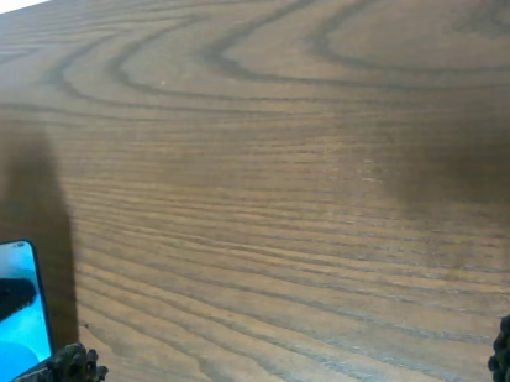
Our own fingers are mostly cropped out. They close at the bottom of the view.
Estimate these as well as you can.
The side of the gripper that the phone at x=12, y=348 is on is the left.
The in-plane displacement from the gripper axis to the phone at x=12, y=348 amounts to 7.9 inches to the left and 5.5 inches down.
